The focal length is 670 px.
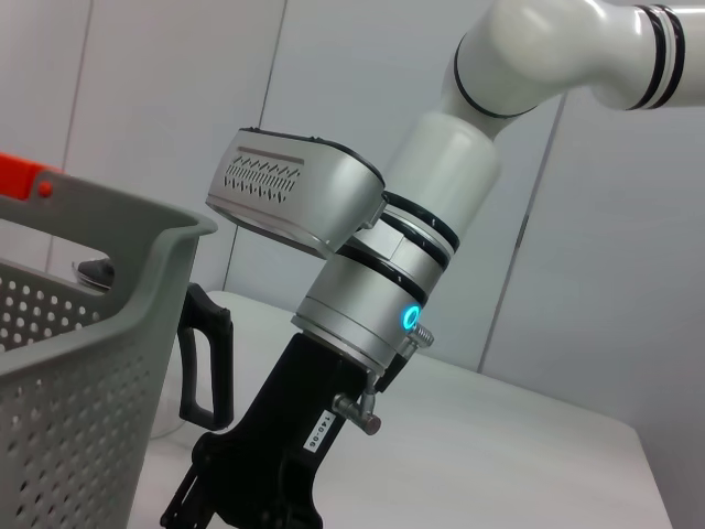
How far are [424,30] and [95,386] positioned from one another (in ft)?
2.435

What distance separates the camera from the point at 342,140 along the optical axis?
3.075 ft

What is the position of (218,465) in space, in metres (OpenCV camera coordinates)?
(-0.064, 0.099, 0.342)

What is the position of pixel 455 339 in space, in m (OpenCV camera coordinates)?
(0.149, 0.096, 0.913)

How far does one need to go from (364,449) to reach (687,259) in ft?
1.624

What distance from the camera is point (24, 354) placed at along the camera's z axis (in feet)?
0.734

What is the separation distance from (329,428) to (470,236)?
0.593 m

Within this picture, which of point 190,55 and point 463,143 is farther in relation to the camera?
point 190,55

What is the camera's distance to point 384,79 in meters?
0.913

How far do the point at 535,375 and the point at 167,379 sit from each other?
0.496 meters

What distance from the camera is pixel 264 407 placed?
0.345m

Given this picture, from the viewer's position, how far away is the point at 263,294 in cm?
99.1

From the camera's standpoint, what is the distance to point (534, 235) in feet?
2.864

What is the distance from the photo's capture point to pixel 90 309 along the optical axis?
0.395 m

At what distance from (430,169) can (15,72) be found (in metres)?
0.356

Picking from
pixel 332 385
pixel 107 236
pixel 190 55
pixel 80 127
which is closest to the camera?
pixel 332 385

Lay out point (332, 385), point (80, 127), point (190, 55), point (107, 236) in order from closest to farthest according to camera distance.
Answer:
point (332, 385) < point (107, 236) < point (80, 127) < point (190, 55)

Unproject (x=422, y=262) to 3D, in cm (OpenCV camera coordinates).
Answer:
(4.1, -0.3, 35.3)

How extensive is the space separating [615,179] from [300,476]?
25.73 inches

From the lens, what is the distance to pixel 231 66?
2.772 ft

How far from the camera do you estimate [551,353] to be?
87.9 cm

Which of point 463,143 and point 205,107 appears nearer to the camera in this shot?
point 463,143

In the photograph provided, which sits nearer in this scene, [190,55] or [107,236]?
[107,236]
